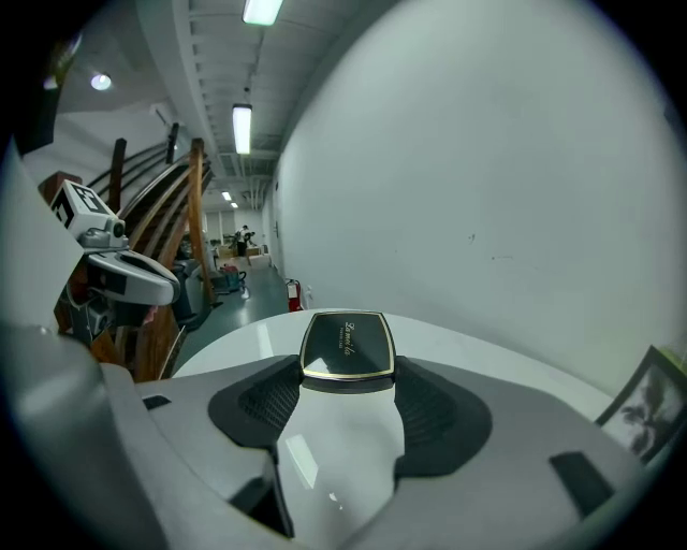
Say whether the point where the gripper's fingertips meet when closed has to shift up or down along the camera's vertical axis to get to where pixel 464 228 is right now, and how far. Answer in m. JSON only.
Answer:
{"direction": "up", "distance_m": 0.174}

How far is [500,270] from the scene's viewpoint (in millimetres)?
280

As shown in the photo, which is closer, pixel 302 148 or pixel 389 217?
pixel 389 217

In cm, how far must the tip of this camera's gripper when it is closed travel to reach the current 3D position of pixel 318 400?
15.4

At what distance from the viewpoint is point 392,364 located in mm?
96

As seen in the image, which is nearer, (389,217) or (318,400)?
(318,400)

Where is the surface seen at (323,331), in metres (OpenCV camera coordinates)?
(-0.018, 0.039, 0.113)

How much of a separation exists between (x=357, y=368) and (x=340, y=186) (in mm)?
885

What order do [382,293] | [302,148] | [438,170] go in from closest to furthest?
[438,170] → [382,293] → [302,148]

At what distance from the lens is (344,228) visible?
820 millimetres

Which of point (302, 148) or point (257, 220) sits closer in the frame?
point (302, 148)

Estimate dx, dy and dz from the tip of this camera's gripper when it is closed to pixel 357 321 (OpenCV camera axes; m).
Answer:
(0.014, -0.020, 0.011)

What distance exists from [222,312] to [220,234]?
3.032 m

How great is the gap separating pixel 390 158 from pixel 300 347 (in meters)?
0.638

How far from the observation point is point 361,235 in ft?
2.312

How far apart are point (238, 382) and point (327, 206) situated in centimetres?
102.2

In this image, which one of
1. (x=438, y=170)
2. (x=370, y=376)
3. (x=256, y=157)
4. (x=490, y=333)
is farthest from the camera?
(x=256, y=157)

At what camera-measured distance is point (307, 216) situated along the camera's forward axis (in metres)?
1.303

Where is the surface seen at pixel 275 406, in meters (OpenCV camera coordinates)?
(-0.038, 0.066, 0.066)

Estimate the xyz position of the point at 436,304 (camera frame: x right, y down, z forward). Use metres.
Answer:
(0.252, 0.078, 0.435)

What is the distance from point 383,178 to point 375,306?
1.667ft

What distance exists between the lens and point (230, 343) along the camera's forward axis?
28.8 cm

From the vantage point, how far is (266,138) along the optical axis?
80.48 inches

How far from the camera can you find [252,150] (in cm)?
213.0

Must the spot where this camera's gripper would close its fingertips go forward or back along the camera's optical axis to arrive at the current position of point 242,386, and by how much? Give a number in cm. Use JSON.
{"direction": "back", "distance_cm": 5.4}

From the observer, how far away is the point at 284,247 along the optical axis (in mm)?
2415

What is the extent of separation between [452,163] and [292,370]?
1.687ft
